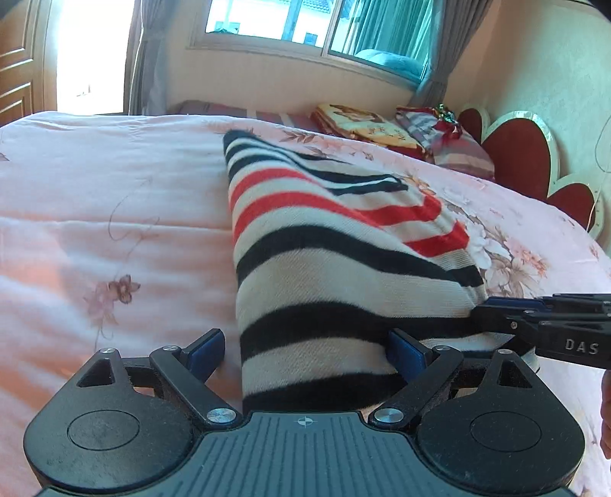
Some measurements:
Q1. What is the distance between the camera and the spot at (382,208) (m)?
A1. 0.230 meters

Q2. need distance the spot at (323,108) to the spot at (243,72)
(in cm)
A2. 54.7 centimeters

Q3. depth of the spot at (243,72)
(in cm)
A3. 142.0 centimeters

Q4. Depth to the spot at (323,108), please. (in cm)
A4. 155.4 centimeters

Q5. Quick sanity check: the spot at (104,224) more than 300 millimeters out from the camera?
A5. nope

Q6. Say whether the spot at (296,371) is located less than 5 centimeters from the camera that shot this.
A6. nope

